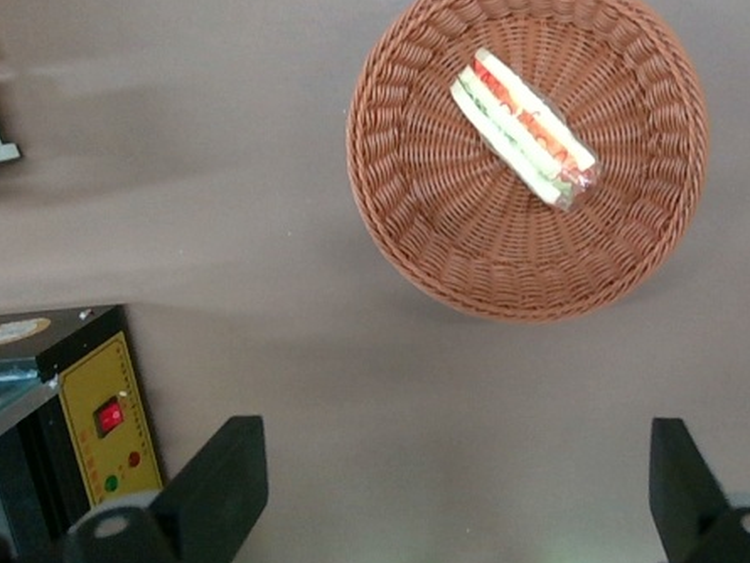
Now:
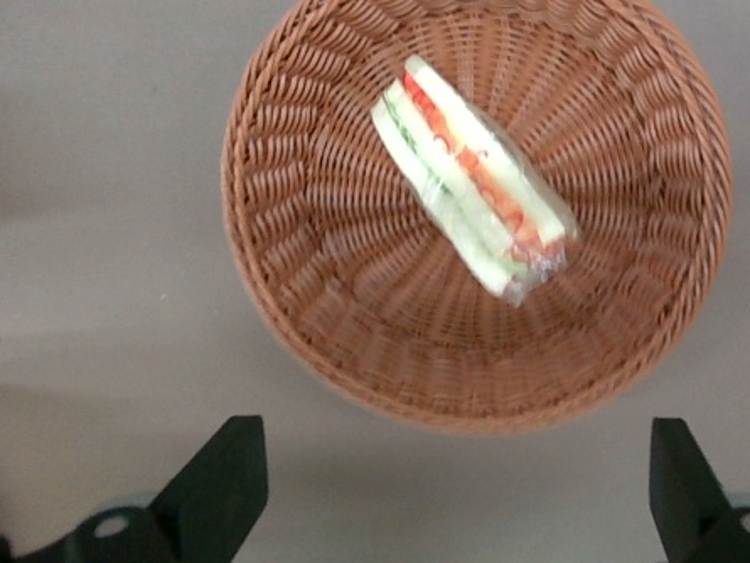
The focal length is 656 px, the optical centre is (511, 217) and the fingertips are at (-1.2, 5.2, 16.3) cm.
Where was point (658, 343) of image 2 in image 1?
[659, 251]
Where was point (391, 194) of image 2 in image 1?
[463, 150]
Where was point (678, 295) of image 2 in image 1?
[672, 216]
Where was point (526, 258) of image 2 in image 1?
[571, 179]
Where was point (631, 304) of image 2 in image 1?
[638, 225]
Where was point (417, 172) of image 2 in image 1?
[489, 128]
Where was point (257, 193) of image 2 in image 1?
[369, 149]
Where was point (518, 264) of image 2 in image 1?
[565, 183]
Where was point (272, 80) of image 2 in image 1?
[383, 67]
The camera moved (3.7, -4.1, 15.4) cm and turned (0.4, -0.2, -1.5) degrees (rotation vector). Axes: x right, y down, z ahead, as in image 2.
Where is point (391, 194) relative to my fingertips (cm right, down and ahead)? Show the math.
Match in image 1: (463, 150)
Lens distortion: small
With the camera's turn undone = (463, 150) rotated by (-0.4, 0.2, 1.5) degrees = (467, 153)
Parallax in x = 467 - 391 = 76 px
Pixels from centre = 467 - 511 = -44 px
Depth = (focal length * move right - pixels from centre * move ahead) / parallax = (656 * 3.7 - (-44) * 15.4) / 76 = (2427.2 - (-677.6)) / 76 = 3104.8 / 76 = 40.9 cm
Right of the camera = (x - centre x) * depth / focal length = (391 - 511) * 40.9 / 656 = -7.5 cm
Down from the camera = (y - centre y) * depth / focal length = (194 - 217) * 40.9 / 656 = -1.4 cm
From the fingertips = (right, down, depth) - fingertips = (-7.5, -1.4, 40.9) - (-1.2, 5.2, 16.3) = (-6.3, -6.6, 24.6) cm
If I closed now, would that point be between the fingertips? no
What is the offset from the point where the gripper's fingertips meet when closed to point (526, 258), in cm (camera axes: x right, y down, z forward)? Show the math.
Match in image 1: (571, 179)
Lens distortion: small
With the camera's turn undone = (571, 179) rotated by (-0.4, 0.2, 1.5) degrees = (574, 185)
Parallax in y = 185 - 258 = -73 px
Pixels from centre = 185 - 217 = -32 px
Depth = (focal length * move down - pixels from centre * move ahead) / parallax = (656 * (-4.1) - (-32) * 15.4) / (-73) = (-2689.6 - (-492.8)) / (-73) = -2196.8 / (-73) = 30.1 cm
Right of the camera = (x - centre x) * depth / focal length = (526 - 511) * 30.1 / 656 = 0.7 cm
Down from the camera = (y - centre y) * depth / focal length = (258 - 217) * 30.1 / 656 = 1.9 cm
From the fingertips = (right, down, depth) - fingertips = (0.7, 1.9, 30.1) - (-1.2, 5.2, 16.3) = (1.9, -3.3, 13.8) cm
If I closed now, would that point be between the fingertips? no
